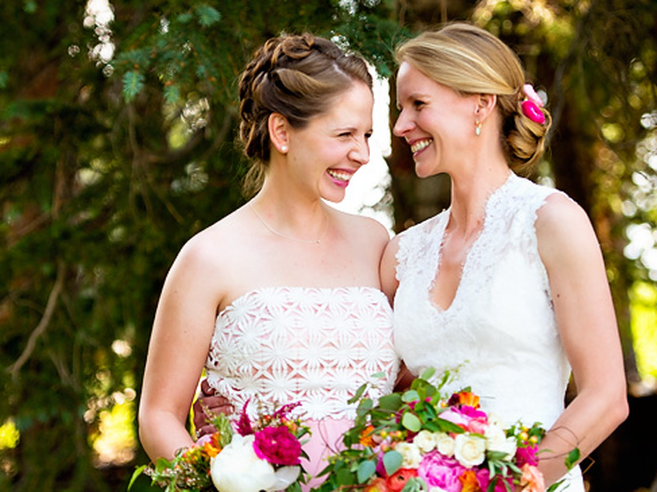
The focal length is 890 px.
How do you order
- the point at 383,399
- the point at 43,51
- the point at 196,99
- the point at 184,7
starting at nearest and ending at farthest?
the point at 383,399 → the point at 184,7 → the point at 196,99 → the point at 43,51

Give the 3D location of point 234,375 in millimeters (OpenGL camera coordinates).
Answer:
(-285, -392, -2707)

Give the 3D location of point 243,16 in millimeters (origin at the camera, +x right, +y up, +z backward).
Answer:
(-322, 870, -3406)

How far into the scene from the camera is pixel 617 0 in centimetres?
472

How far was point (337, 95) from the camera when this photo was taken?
9.14 ft

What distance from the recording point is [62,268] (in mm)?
4703

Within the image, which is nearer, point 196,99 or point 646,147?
point 196,99

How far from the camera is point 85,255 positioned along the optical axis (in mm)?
4651

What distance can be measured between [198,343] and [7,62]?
93.4 inches

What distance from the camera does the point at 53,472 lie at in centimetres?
508

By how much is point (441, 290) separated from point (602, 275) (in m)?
0.54

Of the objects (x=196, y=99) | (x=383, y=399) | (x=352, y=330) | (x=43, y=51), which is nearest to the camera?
(x=383, y=399)

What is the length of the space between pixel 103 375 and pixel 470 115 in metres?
3.07

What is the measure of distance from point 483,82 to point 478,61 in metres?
0.07

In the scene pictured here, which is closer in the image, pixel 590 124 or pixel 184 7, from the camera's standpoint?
pixel 184 7

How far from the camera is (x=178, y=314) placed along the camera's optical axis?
268cm

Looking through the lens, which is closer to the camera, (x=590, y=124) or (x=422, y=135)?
(x=422, y=135)

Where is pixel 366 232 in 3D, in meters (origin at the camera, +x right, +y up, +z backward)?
(0.13, 0.05, -3.14)

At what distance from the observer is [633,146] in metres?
5.59

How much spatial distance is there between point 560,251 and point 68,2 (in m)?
3.63

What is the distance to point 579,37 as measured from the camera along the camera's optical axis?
4431mm

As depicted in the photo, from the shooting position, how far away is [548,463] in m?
2.30

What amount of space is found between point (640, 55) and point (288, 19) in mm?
2088
